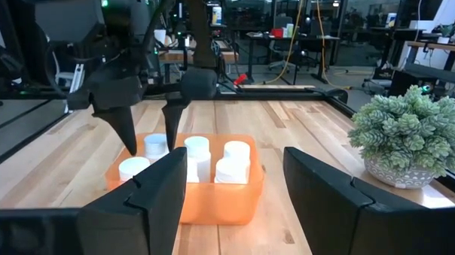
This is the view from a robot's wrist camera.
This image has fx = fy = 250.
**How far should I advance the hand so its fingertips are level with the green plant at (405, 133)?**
approximately 20.3 cm

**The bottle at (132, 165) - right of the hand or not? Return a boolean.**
false

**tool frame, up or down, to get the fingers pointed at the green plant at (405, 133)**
down

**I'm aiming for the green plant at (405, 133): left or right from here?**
right

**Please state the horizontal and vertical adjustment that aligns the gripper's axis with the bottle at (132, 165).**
11.1 cm to the left, then 9.8 cm down

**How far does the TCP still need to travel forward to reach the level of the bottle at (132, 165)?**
approximately 15.7 cm

